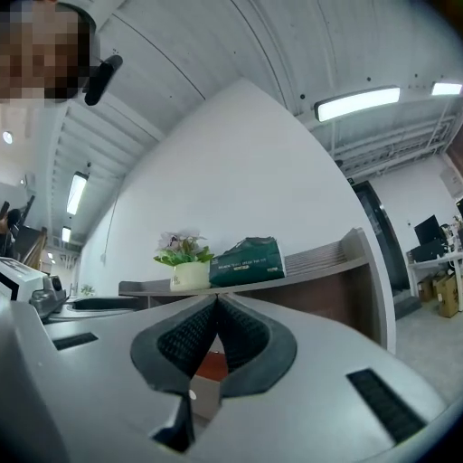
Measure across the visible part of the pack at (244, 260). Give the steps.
Real span ≈ 15.6 cm
Endpoints: (209, 266), (280, 255)
Apparent span = √((280 − 209)² + (266 − 255)²) = 72 px
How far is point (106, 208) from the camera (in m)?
1.923
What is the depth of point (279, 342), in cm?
4.6
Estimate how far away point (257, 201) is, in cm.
43.6
